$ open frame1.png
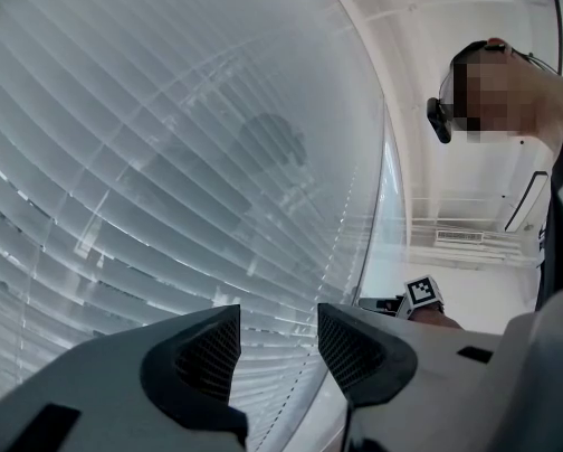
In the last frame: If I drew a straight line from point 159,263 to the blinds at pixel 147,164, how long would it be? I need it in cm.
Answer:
8.6
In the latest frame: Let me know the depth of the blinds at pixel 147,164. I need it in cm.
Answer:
11.4
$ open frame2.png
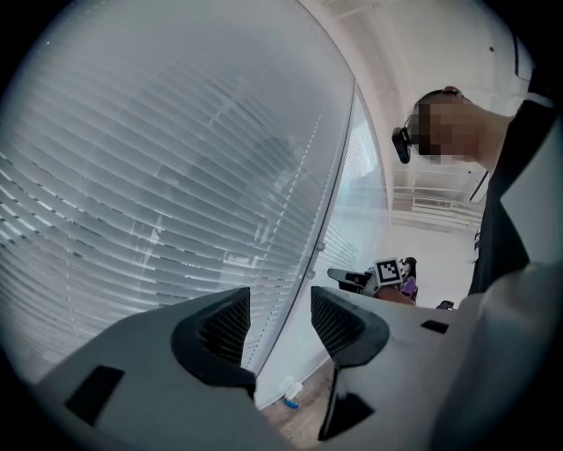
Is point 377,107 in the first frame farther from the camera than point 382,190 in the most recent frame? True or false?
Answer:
False
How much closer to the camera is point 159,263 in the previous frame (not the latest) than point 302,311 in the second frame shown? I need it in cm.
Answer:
34.2
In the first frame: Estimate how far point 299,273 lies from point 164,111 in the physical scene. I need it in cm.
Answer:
27.6
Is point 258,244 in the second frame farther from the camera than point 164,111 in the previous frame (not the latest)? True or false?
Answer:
True
